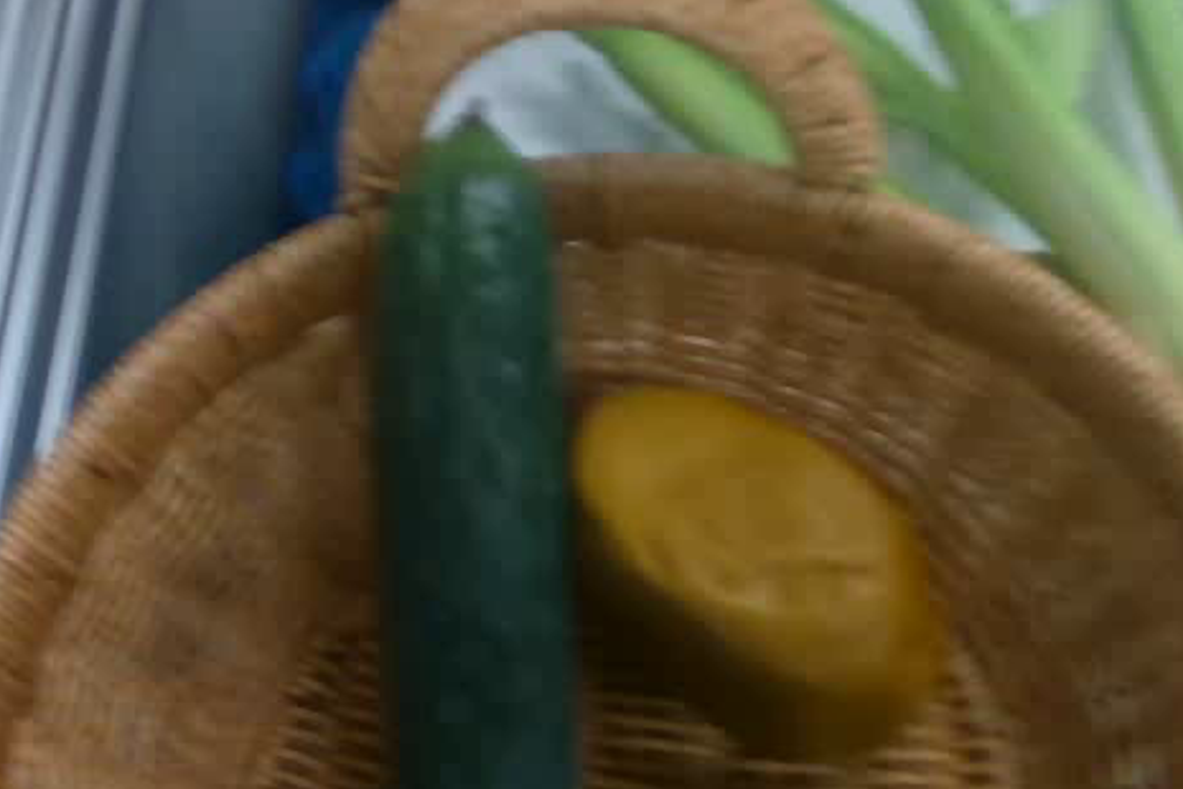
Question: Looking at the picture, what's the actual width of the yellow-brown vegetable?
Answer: 5.6 cm

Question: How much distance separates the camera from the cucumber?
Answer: 29.4 cm

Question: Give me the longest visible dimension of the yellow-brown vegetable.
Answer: 8.9 cm

